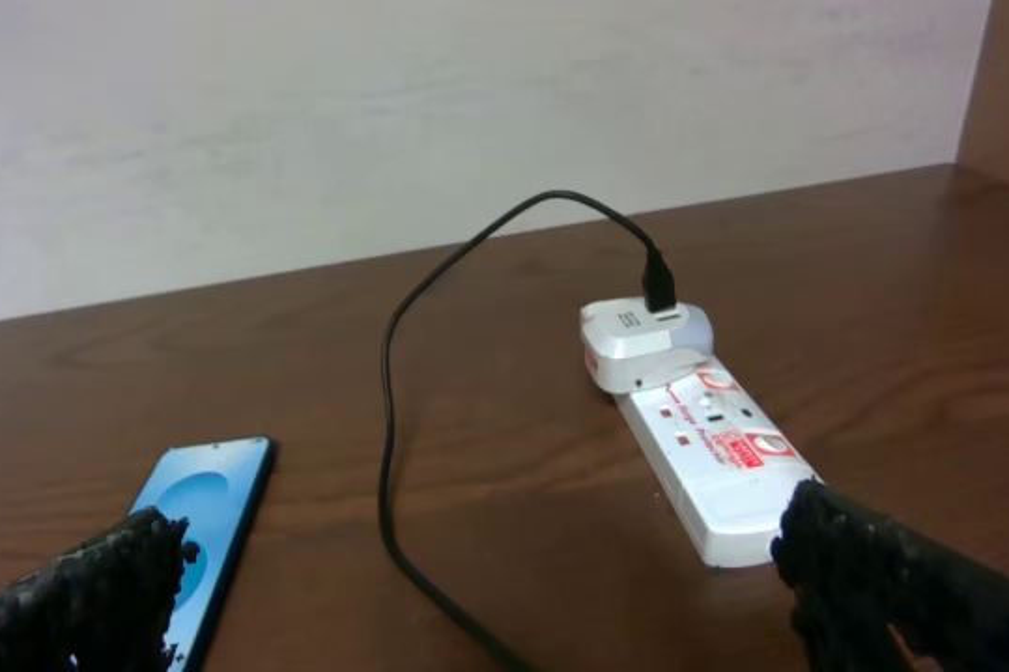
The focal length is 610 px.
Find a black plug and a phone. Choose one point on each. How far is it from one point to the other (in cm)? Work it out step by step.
Black plug: at (658, 277), depth ≈ 33.7 cm
Phone: at (206, 486), depth ≈ 34.0 cm
Gap across the image ≈ 27.9 cm
Depth gap = 34.0 - 33.7 = 0.3 cm
Distance = √(gap across the image² + depth gap²) = √(27.9² + 0.3²) = 27.9 cm
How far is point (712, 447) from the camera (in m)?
0.30
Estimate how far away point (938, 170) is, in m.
0.60
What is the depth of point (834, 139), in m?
0.60
